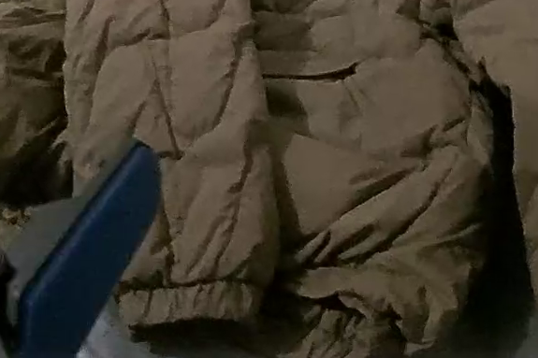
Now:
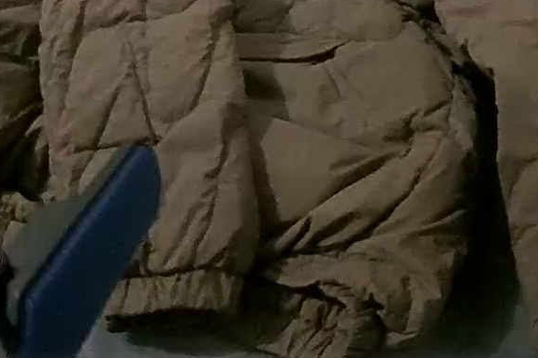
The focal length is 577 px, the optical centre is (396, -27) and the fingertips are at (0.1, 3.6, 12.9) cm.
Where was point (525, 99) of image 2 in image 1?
out of view
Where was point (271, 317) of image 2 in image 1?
[291, 327]
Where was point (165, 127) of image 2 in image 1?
[187, 142]
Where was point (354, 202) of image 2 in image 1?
[373, 215]
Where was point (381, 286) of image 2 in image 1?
[398, 297]
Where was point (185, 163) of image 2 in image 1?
[208, 177]
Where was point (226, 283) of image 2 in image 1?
[247, 294]
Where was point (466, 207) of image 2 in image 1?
[482, 220]
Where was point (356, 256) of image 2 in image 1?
[374, 268]
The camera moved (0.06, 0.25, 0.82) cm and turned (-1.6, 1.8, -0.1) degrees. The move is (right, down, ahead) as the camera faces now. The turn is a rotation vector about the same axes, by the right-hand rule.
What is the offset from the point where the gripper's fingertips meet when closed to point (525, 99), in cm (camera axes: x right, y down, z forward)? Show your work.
Same point in image 1: out of view, so can't triangulate
Depth by eye ≈ 28.2 cm
Right of the camera ≈ 6.5 cm
Down from the camera ≈ 6.4 cm
From the fingertips = (right, down, depth) - fingertips = (6.5, 6.4, 28.2) - (0.1, 3.6, 12.9) = (6.4, 2.8, 15.3) cm
Between the fingers? no
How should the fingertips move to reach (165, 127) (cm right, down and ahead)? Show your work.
Same point in image 1: (187, 142)
Lens distortion: too large to triangulate
Depth by eye ≈ 32.2 cm
Right of the camera ≈ -14.1 cm
Down from the camera ≈ 9.4 cm
From the fingertips = (right, down, depth) - fingertips = (-14.1, 9.4, 32.2) - (0.1, 3.6, 12.9) = (-14.2, 5.8, 19.3) cm
Between the fingers? no
